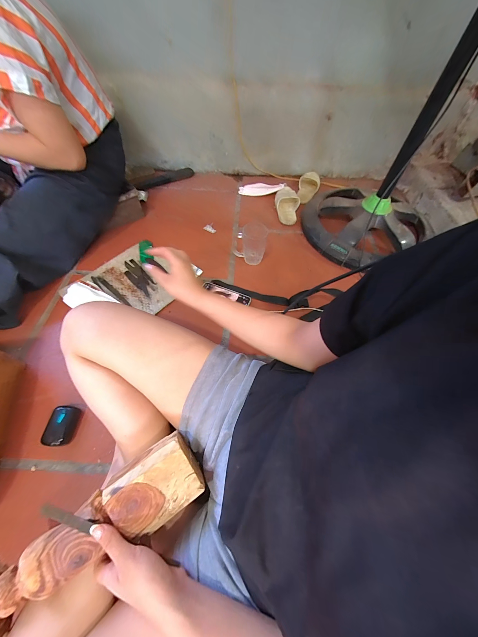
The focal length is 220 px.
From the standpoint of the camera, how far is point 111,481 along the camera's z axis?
1.078 ft

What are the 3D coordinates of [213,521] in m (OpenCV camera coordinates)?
(-0.038, 0.296, 0.327)

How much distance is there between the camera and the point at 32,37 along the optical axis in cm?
45.2

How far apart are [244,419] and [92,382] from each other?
264mm

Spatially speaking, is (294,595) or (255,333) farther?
(255,333)

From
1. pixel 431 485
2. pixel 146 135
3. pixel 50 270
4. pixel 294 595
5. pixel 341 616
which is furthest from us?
pixel 146 135

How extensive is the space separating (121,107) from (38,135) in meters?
0.626

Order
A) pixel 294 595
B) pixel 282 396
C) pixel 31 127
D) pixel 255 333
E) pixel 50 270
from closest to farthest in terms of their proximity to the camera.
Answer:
pixel 294 595 < pixel 282 396 < pixel 255 333 < pixel 31 127 < pixel 50 270

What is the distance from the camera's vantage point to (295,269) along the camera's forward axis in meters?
0.772

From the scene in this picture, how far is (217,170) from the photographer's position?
1.085 metres

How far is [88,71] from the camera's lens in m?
0.571

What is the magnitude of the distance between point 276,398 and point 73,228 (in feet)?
2.518

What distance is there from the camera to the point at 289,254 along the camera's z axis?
0.800 m

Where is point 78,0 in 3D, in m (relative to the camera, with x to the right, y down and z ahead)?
(-0.502, -0.994, 0.702)

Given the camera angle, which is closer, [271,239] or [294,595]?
[294,595]

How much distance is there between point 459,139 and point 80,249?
162.9 centimetres

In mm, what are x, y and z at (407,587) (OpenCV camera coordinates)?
(105, 167, 139)

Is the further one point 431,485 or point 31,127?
point 31,127

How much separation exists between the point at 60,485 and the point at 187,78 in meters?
1.274

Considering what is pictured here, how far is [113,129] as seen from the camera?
2.168 ft

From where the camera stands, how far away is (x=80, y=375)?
1.256ft

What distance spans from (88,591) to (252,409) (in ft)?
1.078

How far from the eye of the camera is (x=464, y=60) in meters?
0.509
